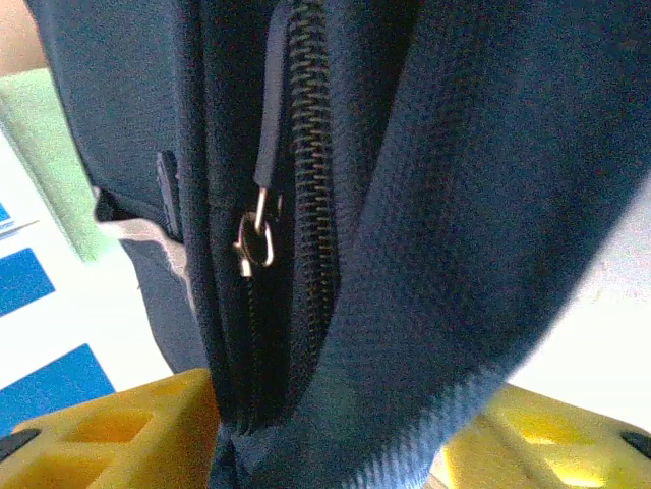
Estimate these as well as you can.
[request] relative position of the zipper track at 309,184 wrt fingertips in gripper coords
Use a full sentence.
[reply] The hand-frame displacement from the fingertips to the zipper track at 309,184 is 0.4 cm to the left, 4.8 cm up and 0.4 cm forward.
